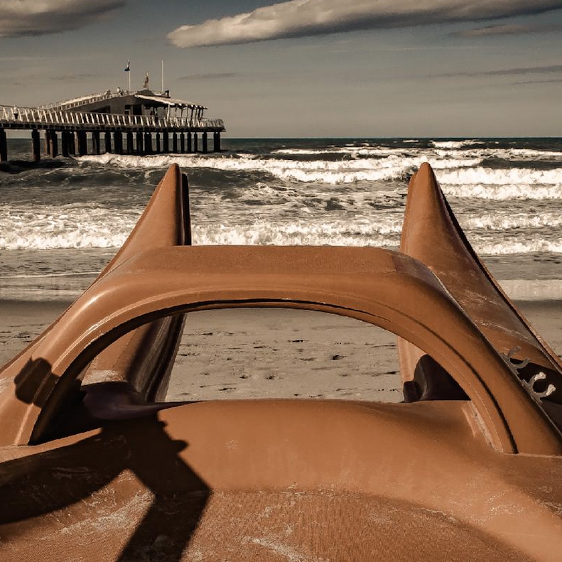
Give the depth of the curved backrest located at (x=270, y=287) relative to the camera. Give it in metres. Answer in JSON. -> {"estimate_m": 1.38}
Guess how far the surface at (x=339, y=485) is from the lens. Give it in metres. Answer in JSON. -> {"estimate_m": 1.46}
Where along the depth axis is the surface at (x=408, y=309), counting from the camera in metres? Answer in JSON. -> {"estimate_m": 1.37}
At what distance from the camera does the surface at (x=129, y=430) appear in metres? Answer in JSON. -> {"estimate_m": 1.53}
